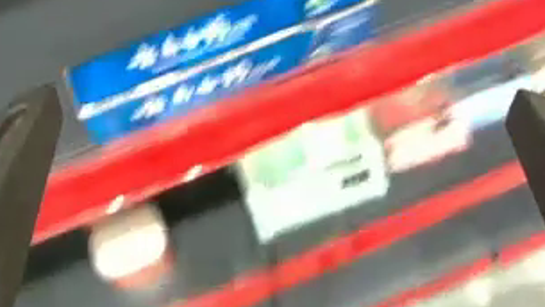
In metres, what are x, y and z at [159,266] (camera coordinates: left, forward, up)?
(0.127, 0.673, -0.129)

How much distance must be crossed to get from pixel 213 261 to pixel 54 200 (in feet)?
1.35

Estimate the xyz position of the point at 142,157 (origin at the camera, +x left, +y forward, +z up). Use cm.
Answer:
(7.9, 35.8, -0.3)

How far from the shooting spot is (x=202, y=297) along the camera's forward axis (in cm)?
72.3

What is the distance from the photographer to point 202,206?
76.8 centimetres

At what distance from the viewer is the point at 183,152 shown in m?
0.36

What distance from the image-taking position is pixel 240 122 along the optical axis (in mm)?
366

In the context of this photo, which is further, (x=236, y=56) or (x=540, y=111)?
(x=236, y=56)

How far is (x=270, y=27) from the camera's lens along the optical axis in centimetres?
33.2

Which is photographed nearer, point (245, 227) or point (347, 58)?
point (347, 58)

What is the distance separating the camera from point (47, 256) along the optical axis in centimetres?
76.3

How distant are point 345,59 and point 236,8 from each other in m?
0.08

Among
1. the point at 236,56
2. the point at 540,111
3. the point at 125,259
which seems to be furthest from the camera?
the point at 125,259

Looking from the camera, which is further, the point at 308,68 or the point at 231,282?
the point at 231,282

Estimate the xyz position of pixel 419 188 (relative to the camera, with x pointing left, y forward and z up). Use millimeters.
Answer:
(-188, 774, -45)

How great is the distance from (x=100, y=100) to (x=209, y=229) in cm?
46.1

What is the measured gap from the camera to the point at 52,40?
0.40 meters

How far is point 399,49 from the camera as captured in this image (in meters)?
0.38

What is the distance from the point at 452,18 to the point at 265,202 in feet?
1.24

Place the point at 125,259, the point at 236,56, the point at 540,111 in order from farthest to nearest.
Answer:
the point at 125,259 > the point at 236,56 > the point at 540,111

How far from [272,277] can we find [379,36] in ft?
1.40

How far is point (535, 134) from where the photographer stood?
12.3 centimetres

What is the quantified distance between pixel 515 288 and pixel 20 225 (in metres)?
1.25
